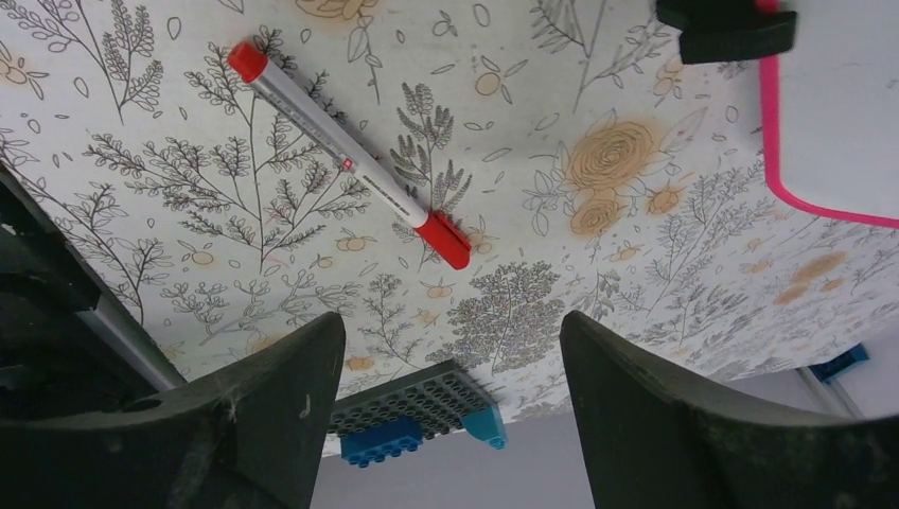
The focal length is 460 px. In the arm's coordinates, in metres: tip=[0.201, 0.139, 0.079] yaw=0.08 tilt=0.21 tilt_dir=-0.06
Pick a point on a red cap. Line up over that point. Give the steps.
Red cap: at (438, 232)
Spot straight below the gripper: (415, 167)
Gap right in the picture ≈ 0.007 m
Gap up in the picture ≈ -0.035 m
Picture right, in the arm's axes = (cos(yaw), sin(yaw)) = (cos(0.08), sin(0.08)) = (0.997, 0.080)
Picture up, in the arm's axes = (-sin(yaw), cos(yaw)) = (-0.080, 0.997)
Move = gap right * picture right + gap up * picture up = 0.007 * (0.997, 0.080) + (-0.035) * (-0.080, 0.997) = (0.010, -0.034) m
Goal = tip + move = (0.201, 0.139) + (0.010, -0.034) = (0.211, 0.105) m
Length of the move = sqrt(0.010^2 + (-0.034)^2) = 0.035 m
Already lined up (within 0.02 m)? 0.035 >= 0.02, so no
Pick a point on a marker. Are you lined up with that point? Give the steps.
Marker: at (260, 73)
Spot straight below the gripper: (415, 167)
Gap right in the picture ≈ -0.046 m
Gap up in the picture ≈ 0.054 m
Picture right, in the arm's axes = (cos(yaw), sin(yaw)) = (cos(0.08), sin(0.08)) = (0.997, 0.080)
Picture up, in the arm's axes = (-sin(yaw), cos(yaw)) = (-0.080, 0.997)
Move = gap right * picture right + gap up * picture up = -0.046 * (0.997, 0.080) + 0.054 * (-0.080, 0.997) = (-0.050, 0.050) m
Goal = tip + move = (0.201, 0.139) + (-0.050, 0.050) = (0.151, 0.189) m
Length of the move = sqrt((-0.050)^2 + 0.050^2) = 0.071 m
Lined up (within 0.02 m)? 0.071 >= 0.02, so no
